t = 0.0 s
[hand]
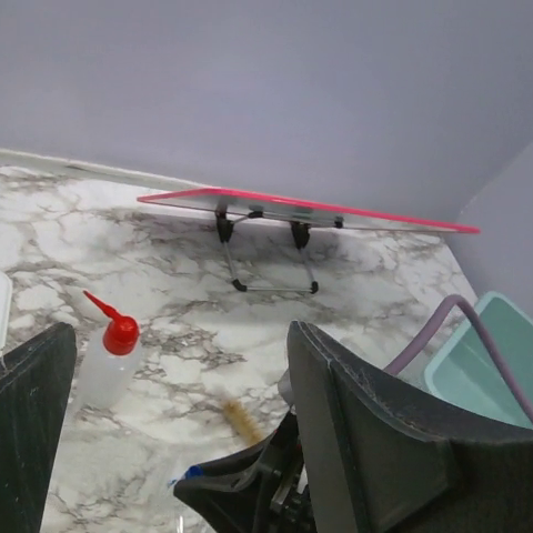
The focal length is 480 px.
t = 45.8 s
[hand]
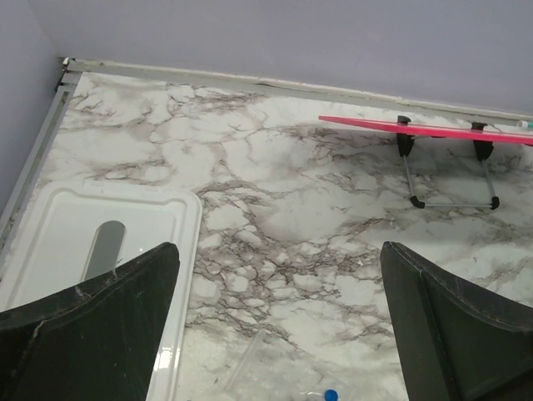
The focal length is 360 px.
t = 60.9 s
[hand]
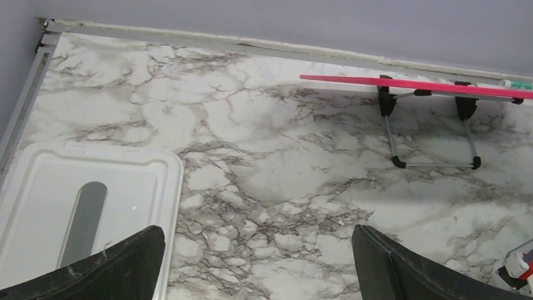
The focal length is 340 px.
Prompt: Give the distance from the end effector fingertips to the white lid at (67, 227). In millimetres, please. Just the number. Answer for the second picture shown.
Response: 425

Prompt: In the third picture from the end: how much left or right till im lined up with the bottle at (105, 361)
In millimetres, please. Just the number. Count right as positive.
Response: -96

